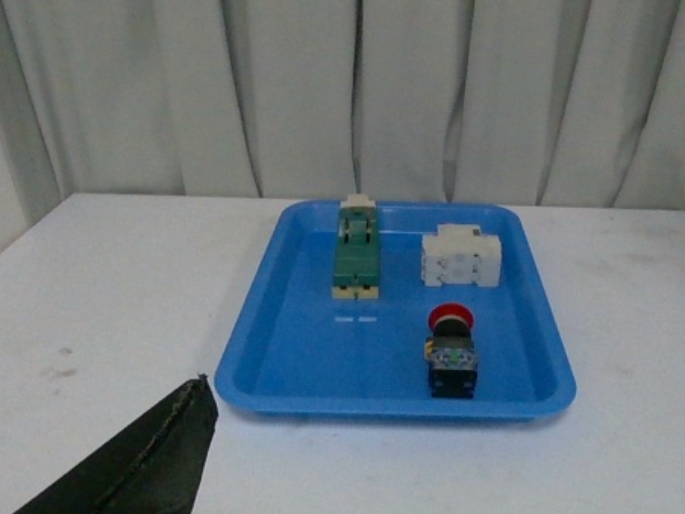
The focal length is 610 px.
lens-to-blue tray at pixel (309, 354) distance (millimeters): 508
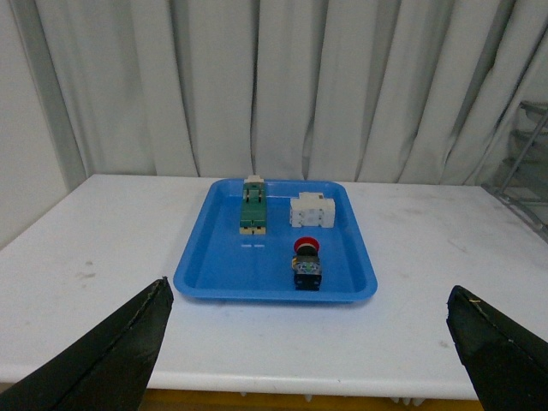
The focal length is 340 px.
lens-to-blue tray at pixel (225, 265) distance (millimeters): 509
